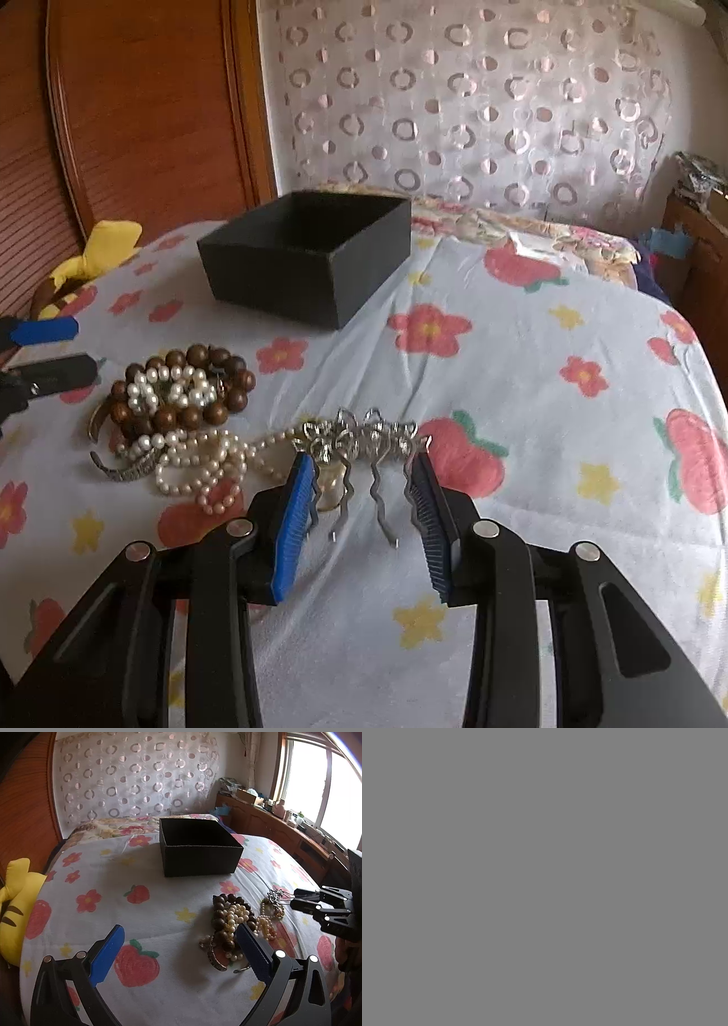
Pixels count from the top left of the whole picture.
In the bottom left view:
Question: Which has the larger depth value, the folded floral quilt @ (117, 827) or the open black box @ (199, 847)?
Answer: folded floral quilt

Question: farther from camera: the silver hair comb @ (277, 896) than the wooden cabinet @ (283, 831)? Return a boolean.
Answer: False

Question: From where the camera stands, is the spot at (233, 845) or the spot at (153, 910) closer?
Answer: spot at (153, 910)

Question: At what distance from the camera does the spot at (288, 937) appear? Answer in millimeters. Digits only.
Answer: 153

Question: What distance separates the spot at (116, 826) from the camera? Answer in millimeters. Digits only.
Answer: 987

Question: Please tell me the depth of the spot at (232, 871) as seen from the camera. Answer in millimeters. Digits only.
Answer: 236

Question: Depth of the spot at (93, 827) from the viewer? Answer in millimeters. Digits only.
Answer: 896

Question: How far back from the lens is the spot at (181, 881)? Answer in millimeters. Digits only.
Answer: 217

